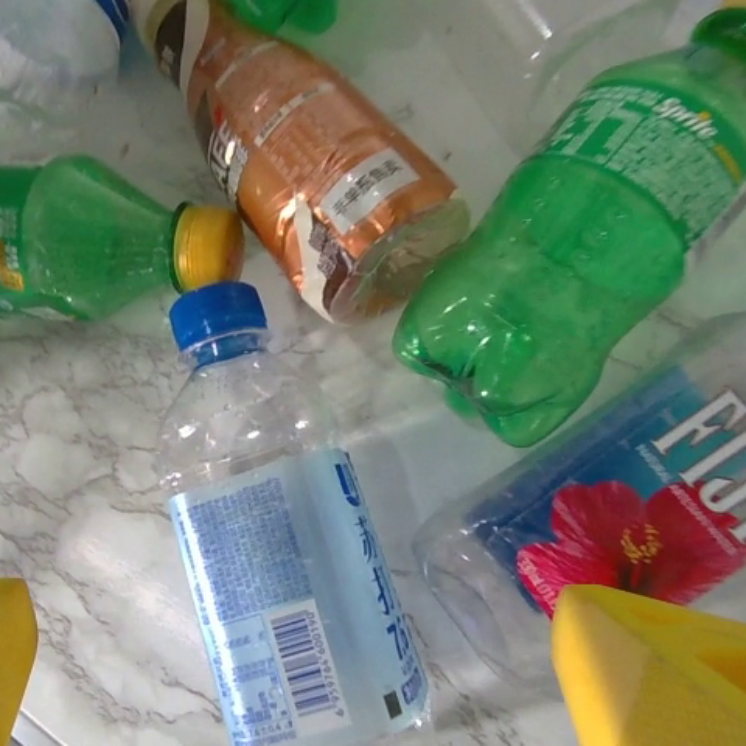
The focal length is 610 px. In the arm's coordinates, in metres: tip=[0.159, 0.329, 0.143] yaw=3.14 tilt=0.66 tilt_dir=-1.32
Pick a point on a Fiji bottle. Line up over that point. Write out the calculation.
Fiji bottle: at (617, 513)
Going straight down, the gripper lands at: (349, 567)
Gap right in the picture ≈ 0.070 m
Gap up in the picture ≈ 0.014 m
Picture right, in the arm's axes = (cos(yaw), sin(yaw)) = (cos(3.14), sin(3.14)) = (-1.000, 0.002)
Picture up, in the arm's axes = (-sin(yaw), cos(yaw)) = (-0.002, -1.000)
Move = gap right × picture right + gap up × picture up = 0.070 × (-1.000, 0.002) + 0.014 × (-0.002, -1.000) = (-0.070, -0.014) m
Goal = tip + move = (0.159, 0.329) + (-0.070, -0.014) = (0.089, 0.315) m
Distance to move = √((-0.070)² + (-0.014)²) = 0.071 m
Lined up already (within 0.02 m)? 0.071 ≥ 0.02, so no
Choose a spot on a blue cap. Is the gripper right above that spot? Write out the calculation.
Blue cap: at (218, 316)
Going straight down, the gripper lands at: (349, 567)
Gap right in the picture ≈ -0.042 m
Gap up in the picture ≈ 0.077 m
Picture right, in the arm's axes = (cos(yaw), sin(yaw)) = (cos(3.14), sin(3.14)) = (-1.000, 0.002)
Picture up, in the arm's axes = (-sin(yaw), cos(yaw)) = (-0.002, -1.000)
Move = gap right × picture right + gap up × picture up = -0.042 × (-1.000, 0.002) + 0.077 × (-0.002, -1.000) = (0.042, -0.077) m
Goal = tip + move = (0.159, 0.329) + (0.042, -0.077) = (0.201, 0.252) m
Distance to move = √(0.042² + (-0.077)²) = 0.088 m
Lined up (within 0.02 m)? 0.088 ≥ 0.02, so no
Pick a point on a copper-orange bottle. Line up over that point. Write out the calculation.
Copper-orange bottle: at (306, 154)
Going straight down, the gripper lands at: (349, 567)
Gap right in the picture ≈ -0.009 m
Gap up in the picture ≈ 0.120 m
Picture right, in the arm's axes = (cos(yaw), sin(yaw)) = (cos(3.14), sin(3.14)) = (-1.000, 0.002)
Picture up, in the arm's axes = (-sin(yaw), cos(yaw)) = (-0.002, -1.000)
Move = gap right × picture right + gap up × picture up = -0.009 × (-1.000, 0.002) + 0.120 × (-0.002, -1.000) = (0.009, -0.120) m
Goal = tip + move = (0.159, 0.329) + (0.009, -0.120) = (0.168, 0.209) m
Distance to move = √(0.009² + (-0.120)²) = 0.120 m
Lined up already (within 0.02 m)? 0.120 ≥ 0.02, so no
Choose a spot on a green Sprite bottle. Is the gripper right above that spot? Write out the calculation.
Green Sprite bottle: at (588, 202)
Going straight down, the gripper lands at: (349, 567)
Gap right in the picture ≈ 0.069 m
Gap up in the picture ≈ 0.098 m
Picture right, in the arm's axes = (cos(yaw), sin(yaw)) = (cos(3.14), sin(3.14)) = (-1.000, 0.002)
Picture up, in the arm's axes = (-sin(yaw), cos(yaw)) = (-0.002, -1.000)
Move = gap right × picture right + gap up × picture up = 0.069 × (-1.000, 0.002) + 0.098 × (-0.002, -1.000) = (-0.069, -0.098) m
Goal = tip + move = (0.159, 0.329) + (-0.069, -0.098) = (0.090, 0.231) m
Distance to move = √((-0.069)² + (-0.098)²) = 0.120 m
Lined up (within 0.02 m)? 0.120 ≥ 0.02, so no
